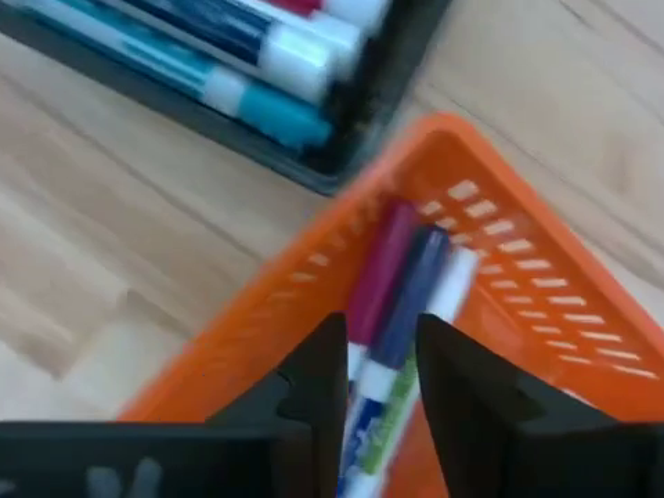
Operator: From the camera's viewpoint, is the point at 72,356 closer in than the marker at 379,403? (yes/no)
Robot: No
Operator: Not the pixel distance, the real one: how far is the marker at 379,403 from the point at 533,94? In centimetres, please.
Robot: 12.2
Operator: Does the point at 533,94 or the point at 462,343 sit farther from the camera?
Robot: point at 533,94
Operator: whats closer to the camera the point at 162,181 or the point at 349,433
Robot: point at 349,433
